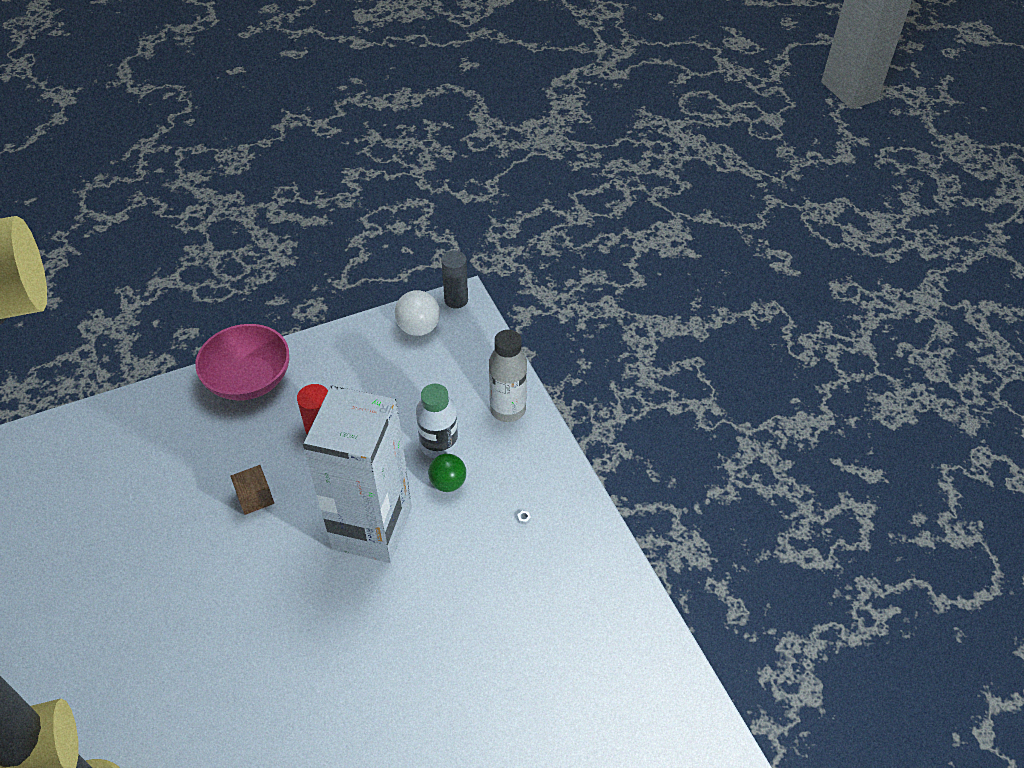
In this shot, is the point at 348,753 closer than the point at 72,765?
No

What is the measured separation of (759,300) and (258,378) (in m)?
1.561

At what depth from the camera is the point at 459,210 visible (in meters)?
2.662

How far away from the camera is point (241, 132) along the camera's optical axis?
287.0cm

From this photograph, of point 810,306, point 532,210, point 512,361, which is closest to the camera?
point 512,361

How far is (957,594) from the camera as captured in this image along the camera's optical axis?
6.427 ft

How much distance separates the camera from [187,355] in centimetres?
234.1

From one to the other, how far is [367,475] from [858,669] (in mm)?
1298

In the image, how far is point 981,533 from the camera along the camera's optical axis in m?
2.045

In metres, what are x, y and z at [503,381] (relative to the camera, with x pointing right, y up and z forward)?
(-0.010, 0.003, 1.118)

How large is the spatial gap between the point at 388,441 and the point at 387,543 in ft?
0.436

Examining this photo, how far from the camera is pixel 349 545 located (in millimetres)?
1050

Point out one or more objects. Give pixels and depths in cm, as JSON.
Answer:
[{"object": "cylinder", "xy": [455, 279], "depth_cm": 125.0}, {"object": "bottle", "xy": [437, 421], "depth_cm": 109.2}]

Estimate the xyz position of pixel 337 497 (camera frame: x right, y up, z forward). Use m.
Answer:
(-0.171, -0.111, 0.977)

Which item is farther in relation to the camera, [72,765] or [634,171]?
[634,171]

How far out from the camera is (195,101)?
296.3 centimetres

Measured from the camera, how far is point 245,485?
1.080 m

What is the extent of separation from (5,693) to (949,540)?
1.835 metres
